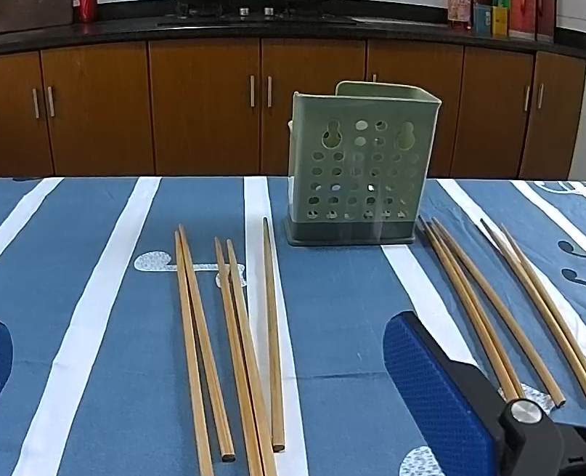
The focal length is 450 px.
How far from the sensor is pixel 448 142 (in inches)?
67.27

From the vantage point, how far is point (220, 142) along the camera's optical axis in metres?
1.530

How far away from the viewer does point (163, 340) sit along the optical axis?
0.975ft

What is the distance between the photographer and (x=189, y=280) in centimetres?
35.7

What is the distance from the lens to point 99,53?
1.285m

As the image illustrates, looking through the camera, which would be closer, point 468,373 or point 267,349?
point 468,373

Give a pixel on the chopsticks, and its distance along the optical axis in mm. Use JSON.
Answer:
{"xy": [237, 351], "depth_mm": 290}

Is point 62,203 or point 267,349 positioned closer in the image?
point 267,349

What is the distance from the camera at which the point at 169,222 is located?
0.446 metres

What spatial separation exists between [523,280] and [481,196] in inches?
7.90

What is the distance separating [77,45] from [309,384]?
4.624 ft

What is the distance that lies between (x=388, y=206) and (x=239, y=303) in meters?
0.174

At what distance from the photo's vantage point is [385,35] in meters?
1.452

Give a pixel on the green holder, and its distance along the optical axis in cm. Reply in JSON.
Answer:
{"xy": [359, 162], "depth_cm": 39.2}

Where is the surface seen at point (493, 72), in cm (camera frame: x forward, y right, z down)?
(159.7, 83.8, -62.5)

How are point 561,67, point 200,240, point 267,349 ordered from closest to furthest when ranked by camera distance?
point 267,349
point 200,240
point 561,67

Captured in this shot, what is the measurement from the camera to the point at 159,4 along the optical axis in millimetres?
1716

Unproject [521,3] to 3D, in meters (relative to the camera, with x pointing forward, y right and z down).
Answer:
(1.664, 1.109, -1.003)

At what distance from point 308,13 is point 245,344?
162.5cm
